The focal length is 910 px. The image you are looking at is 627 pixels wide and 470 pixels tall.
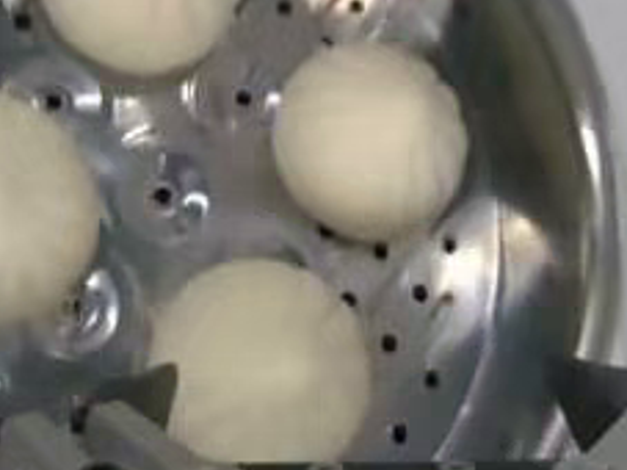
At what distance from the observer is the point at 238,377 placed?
0.274 metres

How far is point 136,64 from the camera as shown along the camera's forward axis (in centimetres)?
31.7

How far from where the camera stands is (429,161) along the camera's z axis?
318mm

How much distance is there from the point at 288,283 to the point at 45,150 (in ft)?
0.276

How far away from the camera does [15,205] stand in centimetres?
26.5

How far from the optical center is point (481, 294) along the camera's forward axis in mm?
364

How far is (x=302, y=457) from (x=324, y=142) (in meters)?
0.105

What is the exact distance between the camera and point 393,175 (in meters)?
0.315

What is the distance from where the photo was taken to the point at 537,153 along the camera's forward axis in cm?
33.4

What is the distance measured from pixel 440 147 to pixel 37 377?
157 mm

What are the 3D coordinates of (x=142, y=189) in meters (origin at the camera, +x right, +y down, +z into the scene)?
(-0.062, -0.017, 0.329)

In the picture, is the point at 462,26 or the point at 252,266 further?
the point at 462,26

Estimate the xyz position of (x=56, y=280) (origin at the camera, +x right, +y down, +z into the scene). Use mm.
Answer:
(-77, 13, 277)

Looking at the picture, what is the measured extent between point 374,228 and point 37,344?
122mm

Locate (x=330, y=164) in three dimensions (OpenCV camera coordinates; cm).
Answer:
(0.6, -2.5, 31.5)

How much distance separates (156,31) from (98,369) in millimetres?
116

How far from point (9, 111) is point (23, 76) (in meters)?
0.052

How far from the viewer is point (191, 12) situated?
0.310 metres

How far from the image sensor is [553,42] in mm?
322

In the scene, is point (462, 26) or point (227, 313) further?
point (462, 26)
